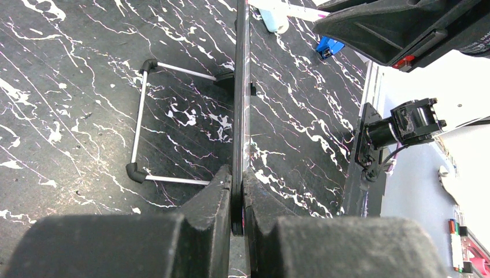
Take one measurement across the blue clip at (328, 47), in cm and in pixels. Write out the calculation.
Real size ≈ 4.5 cm
Opposite edges: (319, 43), (336, 52)
Apparent size = sqrt((336 - 319)^2 + (52 - 43)^2) = 19 px
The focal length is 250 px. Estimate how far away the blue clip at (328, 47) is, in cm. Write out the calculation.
Depth = focal length * real size / apparent size = 250 * 4.5 / 19 = 59.2 cm
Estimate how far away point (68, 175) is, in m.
0.24
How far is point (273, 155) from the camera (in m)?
0.40
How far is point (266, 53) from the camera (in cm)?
47.3
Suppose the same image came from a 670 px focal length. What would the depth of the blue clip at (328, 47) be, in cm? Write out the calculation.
Depth = focal length * real size / apparent size = 670 * 4.5 / 19 = 158.7 cm
